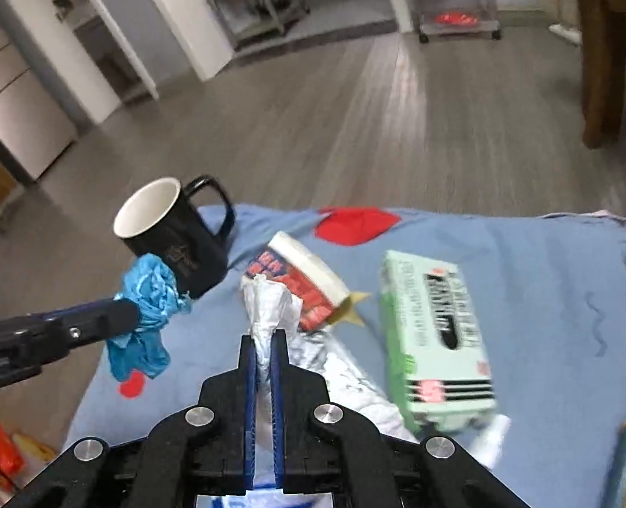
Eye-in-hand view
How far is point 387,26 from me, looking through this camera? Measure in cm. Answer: Roughly 145.4 cm.
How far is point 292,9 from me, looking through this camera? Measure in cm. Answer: Roughly 204.7 cm.
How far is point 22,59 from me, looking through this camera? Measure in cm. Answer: Roughly 171.6 cm.
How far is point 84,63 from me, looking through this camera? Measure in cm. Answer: Roughly 209.2 cm.
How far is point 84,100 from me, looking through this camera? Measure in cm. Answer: Roughly 215.4 cm.
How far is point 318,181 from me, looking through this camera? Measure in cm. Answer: Roughly 84.6 cm.
